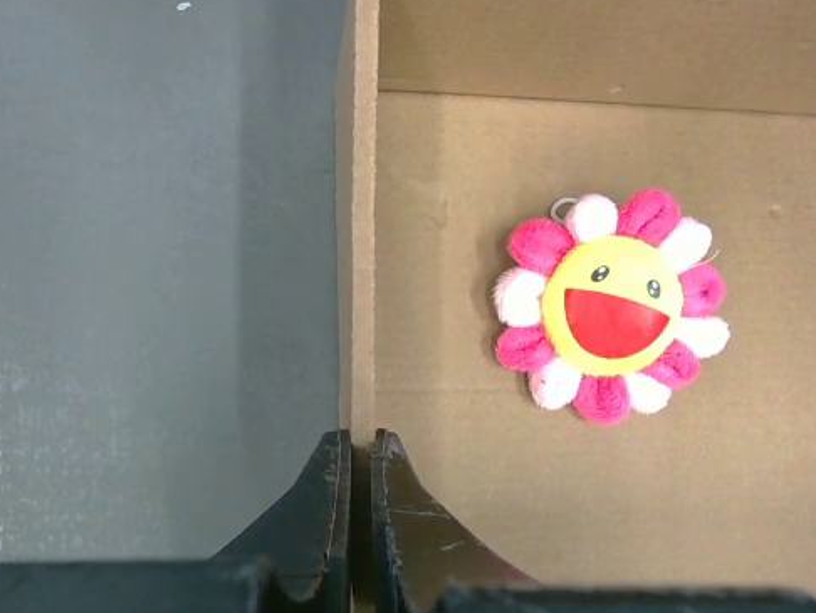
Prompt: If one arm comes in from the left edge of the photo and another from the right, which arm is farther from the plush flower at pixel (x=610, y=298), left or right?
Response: left

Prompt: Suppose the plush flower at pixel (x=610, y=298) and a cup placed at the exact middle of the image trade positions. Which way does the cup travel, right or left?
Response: right

